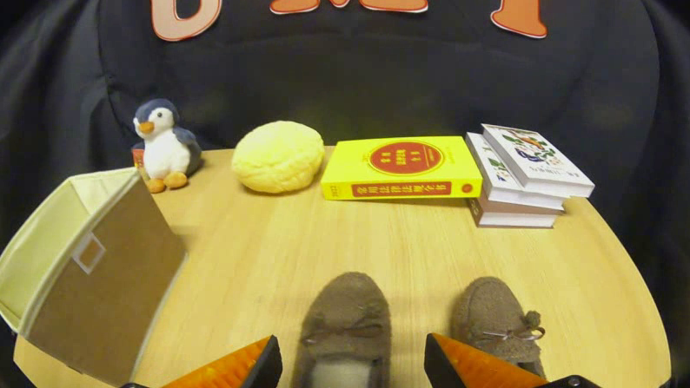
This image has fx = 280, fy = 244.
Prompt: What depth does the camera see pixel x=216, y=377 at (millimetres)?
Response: 86 millimetres

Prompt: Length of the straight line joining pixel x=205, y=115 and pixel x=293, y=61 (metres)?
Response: 0.333 metres

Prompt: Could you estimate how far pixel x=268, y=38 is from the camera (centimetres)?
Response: 59.1 centimetres

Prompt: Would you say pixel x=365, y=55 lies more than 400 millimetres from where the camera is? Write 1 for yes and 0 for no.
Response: 1

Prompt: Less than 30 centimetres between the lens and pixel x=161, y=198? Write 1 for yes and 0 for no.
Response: 0

